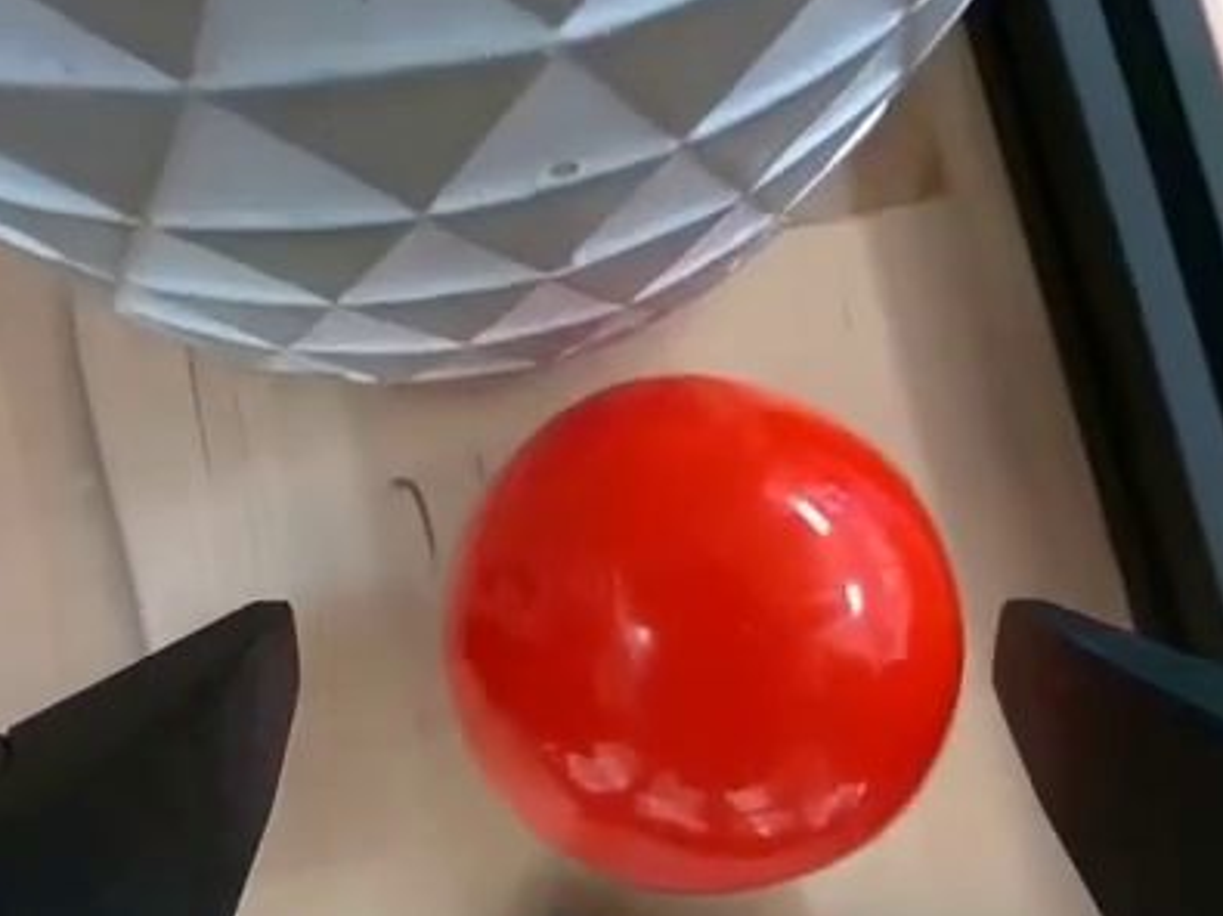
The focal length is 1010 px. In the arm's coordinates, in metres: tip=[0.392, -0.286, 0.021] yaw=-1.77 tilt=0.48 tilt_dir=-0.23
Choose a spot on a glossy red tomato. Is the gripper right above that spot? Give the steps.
Glossy red tomato: pixel (701, 635)
Spot straight below the gripper: (680, 642)
Error right in the picture ≈ 0.000 m
Error up in the picture ≈ 0.001 m
Picture right, in the arm's axes = (cos(yaw), sin(yaw)) = (cos(-1.77), sin(-1.77)) = (-0.198, -0.980)
Picture up, in the arm's axes = (-sin(yaw), cos(yaw)) = (0.980, -0.198)
Move = error right × picture right + error up × picture up = 0.000 × (-0.198, -0.980) + 0.001 × (0.980, -0.198) = (0.001, 0.000) m
Goal = tip + move = (0.392, -0.286) + (0.001, 0.000) = (0.393, -0.286) m
Distance to move = √(0.001² + 0.000²) = 0.001 m
Lined up (within 0.02 m)? 0.001 < 0.02, so yes
